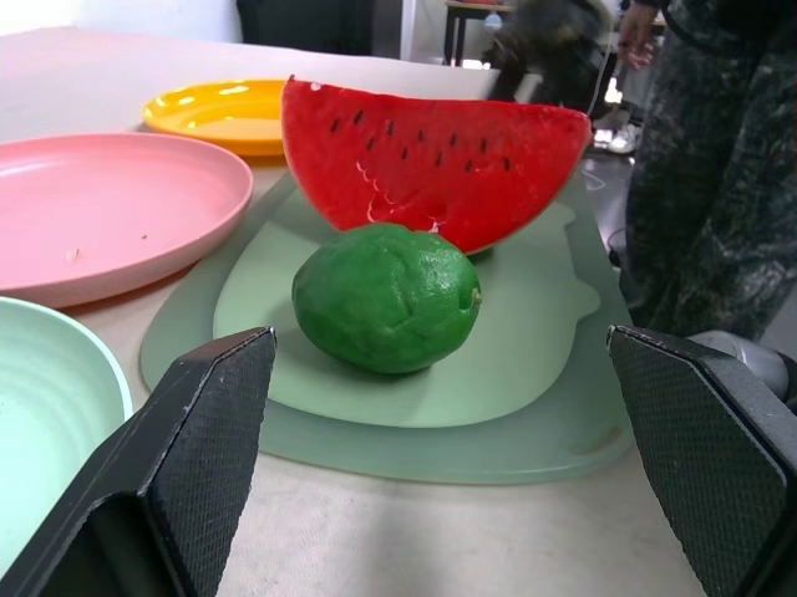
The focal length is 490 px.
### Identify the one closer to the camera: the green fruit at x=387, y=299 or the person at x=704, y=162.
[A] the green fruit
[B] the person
A

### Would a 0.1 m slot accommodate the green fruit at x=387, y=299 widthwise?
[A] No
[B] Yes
B

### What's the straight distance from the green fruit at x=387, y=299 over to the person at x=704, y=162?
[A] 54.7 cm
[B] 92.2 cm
B

